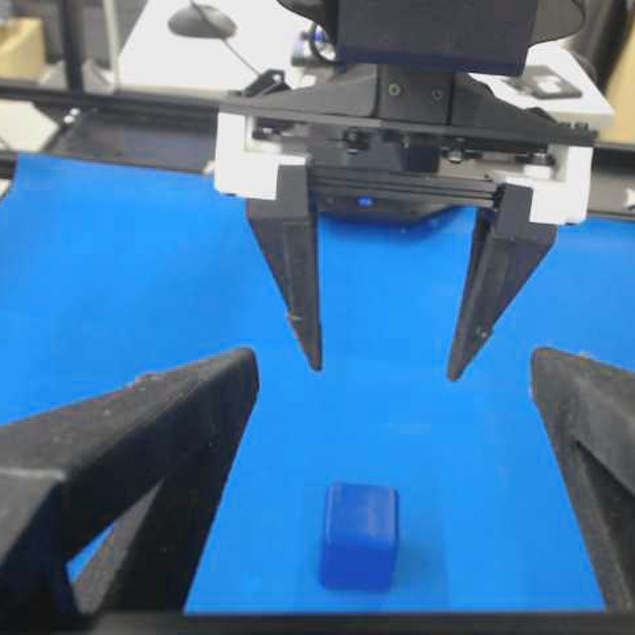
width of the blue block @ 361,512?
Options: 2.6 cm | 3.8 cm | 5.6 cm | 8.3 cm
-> 3.8 cm
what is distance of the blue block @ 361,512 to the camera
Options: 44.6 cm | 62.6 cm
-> 44.6 cm
